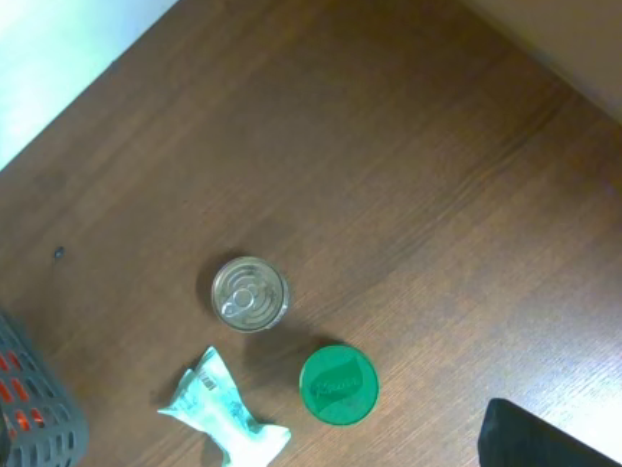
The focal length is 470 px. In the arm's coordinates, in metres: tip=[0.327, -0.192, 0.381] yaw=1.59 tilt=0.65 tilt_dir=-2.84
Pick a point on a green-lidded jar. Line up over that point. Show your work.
Green-lidded jar: pixel (339, 381)
Going straight down, the gripper lands at: (325, 361)
Offset right in the image ≈ 0.011 m
Offset up in the image ≈ -0.015 m
Image right, in the arm's axes = (cos(yaw), sin(yaw)) = (cos(1.59), sin(1.59)) = (-0.019, 1.000)
Image up, in the arm's axes = (-sin(yaw), cos(yaw)) = (-1.000, -0.019)
Move = offset right × image right + offset up × image up = 0.011 × (-0.019, 1.000) + (-0.015) × (-1.000, -0.019) = (0.015, 0.011) m
Goal = tip + move = (0.327, -0.192) + (0.015, 0.011) = (0.342, -0.181) m
Distance to move = √(0.015² + 0.011²) = 0.019 m
Already lined up (within 0.02 m)? 0.019 < 0.02, so yes
